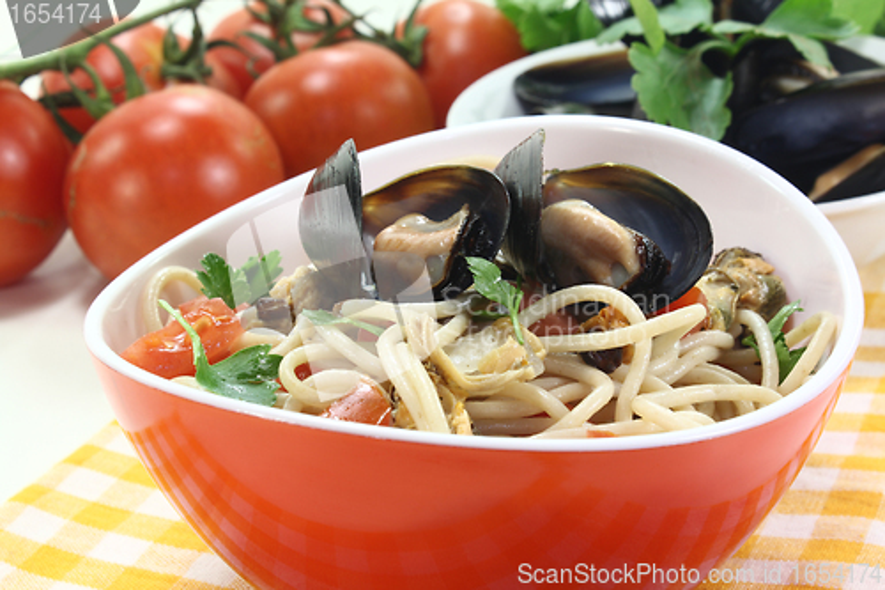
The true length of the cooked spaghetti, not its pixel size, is 15.4 cm.
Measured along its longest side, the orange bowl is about 14.2 cm.
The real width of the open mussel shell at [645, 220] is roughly 3.6 cm.
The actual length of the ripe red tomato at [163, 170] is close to 8.0 cm.
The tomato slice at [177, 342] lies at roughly 29.4 cm from the camera.
